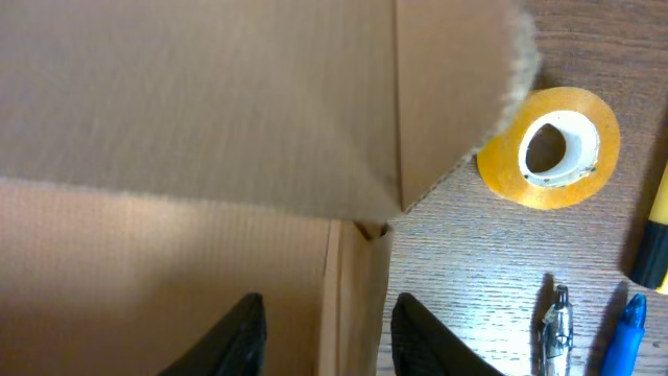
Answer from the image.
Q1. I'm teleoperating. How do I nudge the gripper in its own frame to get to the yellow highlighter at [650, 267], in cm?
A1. It's 16.0 cm right, 3.8 cm down and 6.4 cm forward.

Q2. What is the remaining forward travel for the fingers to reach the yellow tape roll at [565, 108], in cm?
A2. About 7.5 cm.

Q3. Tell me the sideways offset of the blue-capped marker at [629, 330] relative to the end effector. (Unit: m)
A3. For the blue-capped marker at [629, 330]: 0.156 m right.

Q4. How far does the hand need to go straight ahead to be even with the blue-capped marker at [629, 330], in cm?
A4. 5.5 cm.

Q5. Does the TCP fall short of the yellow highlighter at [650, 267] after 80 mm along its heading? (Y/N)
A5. N

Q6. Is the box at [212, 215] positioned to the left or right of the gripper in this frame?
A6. Confirmed: left.

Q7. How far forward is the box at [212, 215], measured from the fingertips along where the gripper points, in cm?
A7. It's 7.0 cm.

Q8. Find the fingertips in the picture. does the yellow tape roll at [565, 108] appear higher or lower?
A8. In the picture, the yellow tape roll at [565, 108] appears higher than the fingertips.

